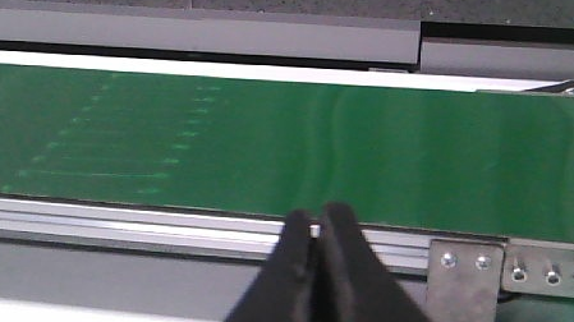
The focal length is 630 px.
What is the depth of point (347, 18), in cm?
61.1
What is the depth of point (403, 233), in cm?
30.2
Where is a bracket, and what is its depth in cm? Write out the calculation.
Position in the image: (463, 267)
Endpoints: (427, 291), (496, 300)
Apparent span = sqrt((496 - 427)**2 + (300 - 291)**2) = 70 px
True span ~ 3.2 cm
Distance from the camera = focal length * true span / apparent span = 630 * 3.2 / 70 = 28.8 cm
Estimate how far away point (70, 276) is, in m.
0.37
